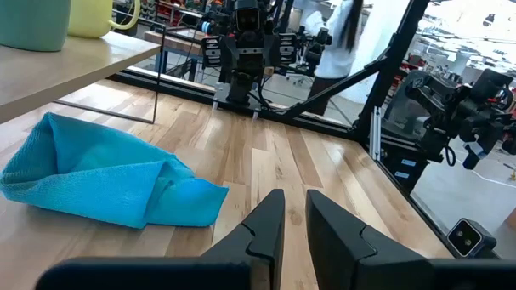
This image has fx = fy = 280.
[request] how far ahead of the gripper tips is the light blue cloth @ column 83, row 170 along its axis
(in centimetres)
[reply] 18.9cm
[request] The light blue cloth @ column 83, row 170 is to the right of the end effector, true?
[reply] no
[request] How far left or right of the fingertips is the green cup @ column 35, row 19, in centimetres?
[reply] left 22.8cm
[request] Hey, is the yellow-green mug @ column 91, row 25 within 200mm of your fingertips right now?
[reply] no
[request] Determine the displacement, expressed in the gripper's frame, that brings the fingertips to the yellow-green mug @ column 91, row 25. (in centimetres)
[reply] left 25.4cm, up 9.5cm, forward 30.2cm
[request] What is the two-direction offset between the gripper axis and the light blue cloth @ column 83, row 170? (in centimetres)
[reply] left 22.7cm, down 6.7cm
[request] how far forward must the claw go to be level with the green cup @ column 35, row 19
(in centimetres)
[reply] 17.8cm
